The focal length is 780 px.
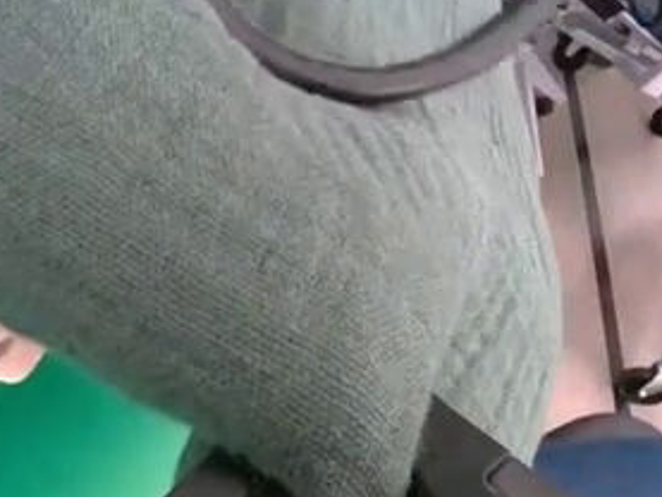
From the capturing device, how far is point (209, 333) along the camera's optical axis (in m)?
0.07

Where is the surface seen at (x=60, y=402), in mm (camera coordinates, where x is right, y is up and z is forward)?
(-81, -46, 224)

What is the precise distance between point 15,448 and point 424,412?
16.7 centimetres

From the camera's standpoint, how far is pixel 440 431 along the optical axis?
8.0cm

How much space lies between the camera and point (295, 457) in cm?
6.9

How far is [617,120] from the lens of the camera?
277.2 centimetres

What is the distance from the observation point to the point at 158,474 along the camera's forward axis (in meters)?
0.24

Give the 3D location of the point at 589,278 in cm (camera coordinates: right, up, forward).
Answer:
(70.1, -8.3, 223.1)

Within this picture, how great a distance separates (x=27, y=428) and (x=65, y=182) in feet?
0.54

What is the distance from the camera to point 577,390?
1.99 metres

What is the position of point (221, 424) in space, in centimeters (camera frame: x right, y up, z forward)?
(-1.1, -1.8, 7.7)

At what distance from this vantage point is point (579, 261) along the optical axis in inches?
87.96

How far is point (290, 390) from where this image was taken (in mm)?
75

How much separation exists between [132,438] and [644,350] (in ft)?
7.44

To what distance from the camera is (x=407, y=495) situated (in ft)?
0.23

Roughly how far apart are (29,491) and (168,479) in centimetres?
4.5
